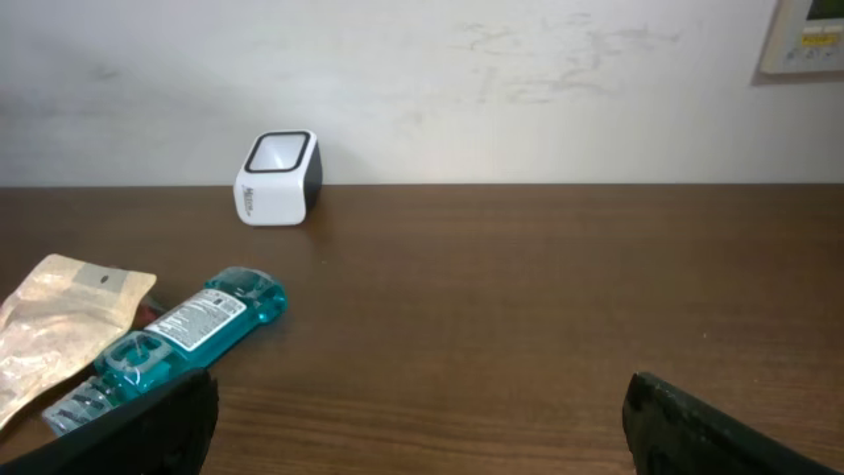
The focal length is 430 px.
1. What's the along-axis gap between the gripper tips and the blue bottle?
17.9 centimeters
2. What's the along-axis gap between the gripper tips and the white label?
20.4 centimeters
3. how far is the white label off the gripper centerline, left or right?
Left 17.4 centimeters
4. Which way, and how far, should the hand shift sideways to be centered on the blue bottle?
Left 17.5 centimeters
